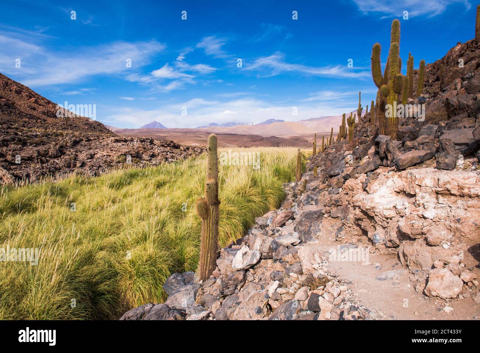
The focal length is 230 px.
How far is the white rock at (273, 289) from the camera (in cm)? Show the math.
Edge pixels: (278, 281), (268, 294)
Actual size ≈ 21.6 cm
Size in pixels = √((278 - 268)² + (294 - 281)²) = 16 px
Depth = focal length · actual size / size in pixels = 230 · 21.6 / 16 = 310.5 cm
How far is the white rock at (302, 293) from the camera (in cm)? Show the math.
Edge pixels: (295, 293), (309, 293)
Actual size ≈ 15.7 cm
Size in pixels = 309 - 295 = 14 px
Depth = focal length · actual size / size in pixels = 230 · 15.7 / 14 = 257.9 cm
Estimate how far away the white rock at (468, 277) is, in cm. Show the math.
Edge pixels: (459, 276), (477, 276)
Actual size ≈ 15.7 cm
Size in pixels = 477 - 459 = 18 px
Depth = focal length · actual size / size in pixels = 230 · 15.7 / 18 = 200.6 cm
